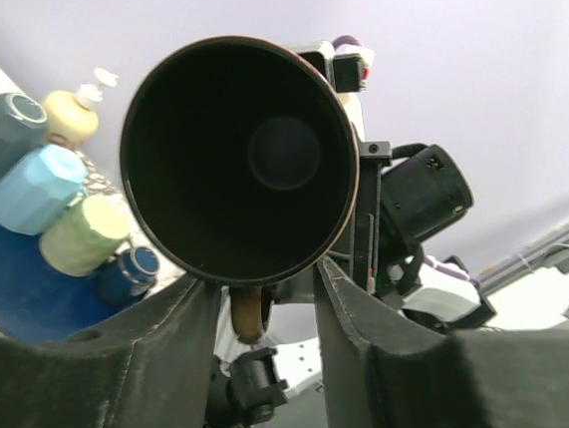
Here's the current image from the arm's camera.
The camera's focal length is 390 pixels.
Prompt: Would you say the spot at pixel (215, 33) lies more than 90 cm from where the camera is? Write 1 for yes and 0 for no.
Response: 0

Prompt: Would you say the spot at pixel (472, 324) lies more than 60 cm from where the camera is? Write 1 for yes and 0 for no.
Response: 0

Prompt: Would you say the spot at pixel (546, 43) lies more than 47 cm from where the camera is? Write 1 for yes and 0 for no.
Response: 1

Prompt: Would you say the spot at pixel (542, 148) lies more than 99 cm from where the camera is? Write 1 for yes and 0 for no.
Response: 0

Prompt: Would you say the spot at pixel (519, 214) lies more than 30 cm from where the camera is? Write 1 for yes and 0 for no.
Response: 1

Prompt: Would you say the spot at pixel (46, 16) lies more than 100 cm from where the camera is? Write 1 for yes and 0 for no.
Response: 0

